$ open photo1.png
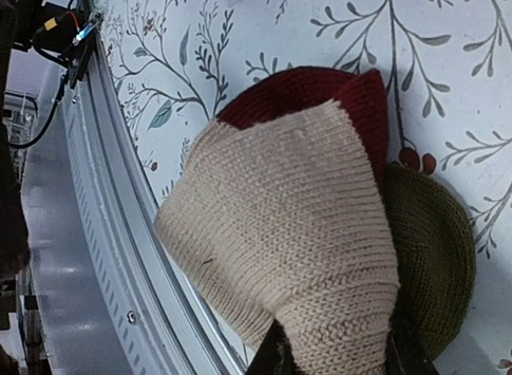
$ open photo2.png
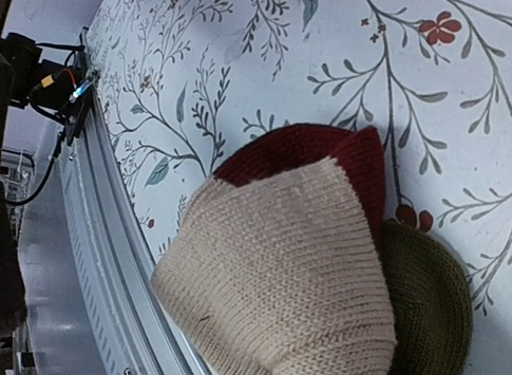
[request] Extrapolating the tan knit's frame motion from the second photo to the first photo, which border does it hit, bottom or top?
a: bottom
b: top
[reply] b: top
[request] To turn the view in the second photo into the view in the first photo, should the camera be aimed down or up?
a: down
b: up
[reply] a: down
